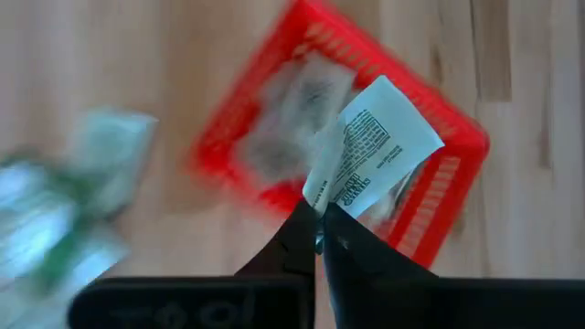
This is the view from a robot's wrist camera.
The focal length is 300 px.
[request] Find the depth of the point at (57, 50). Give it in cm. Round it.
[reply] 18 cm.
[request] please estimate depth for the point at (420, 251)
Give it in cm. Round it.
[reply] 19 cm.
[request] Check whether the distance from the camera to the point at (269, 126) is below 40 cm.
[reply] Yes.
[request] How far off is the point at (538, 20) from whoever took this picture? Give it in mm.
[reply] 280 mm.
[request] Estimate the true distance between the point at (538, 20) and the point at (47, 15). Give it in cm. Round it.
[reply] 40 cm.
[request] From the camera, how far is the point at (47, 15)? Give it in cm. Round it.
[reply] 17 cm.
